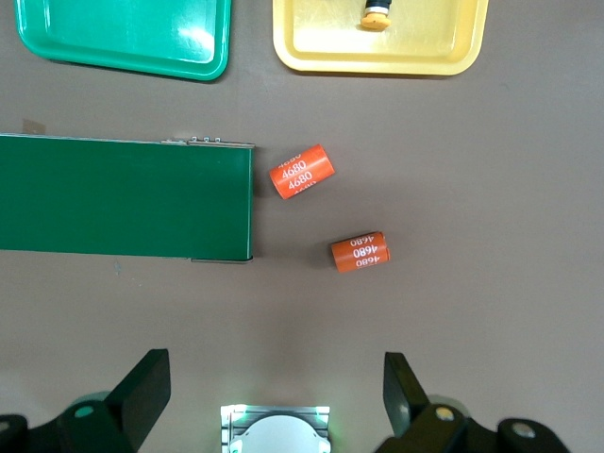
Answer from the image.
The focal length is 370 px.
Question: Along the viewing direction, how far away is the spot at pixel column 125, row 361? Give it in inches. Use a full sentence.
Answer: The depth of the spot at pixel column 125, row 361 is 24.6 in.

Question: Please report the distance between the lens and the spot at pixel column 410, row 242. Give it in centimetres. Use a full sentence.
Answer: The distance between the lens and the spot at pixel column 410, row 242 is 57.5 cm.

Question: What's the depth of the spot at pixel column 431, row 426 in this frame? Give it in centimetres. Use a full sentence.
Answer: The estimated depth of the spot at pixel column 431, row 426 from the camera is 9.9 cm.

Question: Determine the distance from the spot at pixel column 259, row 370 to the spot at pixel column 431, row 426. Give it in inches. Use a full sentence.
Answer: The spot at pixel column 259, row 370 and the spot at pixel column 431, row 426 sit about 23.1 in from each other.

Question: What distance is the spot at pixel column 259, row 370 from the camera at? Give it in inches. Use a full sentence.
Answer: The distance between the lens and the spot at pixel column 259, row 370 is 25.2 in.

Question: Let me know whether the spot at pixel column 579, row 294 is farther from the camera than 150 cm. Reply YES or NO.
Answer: NO

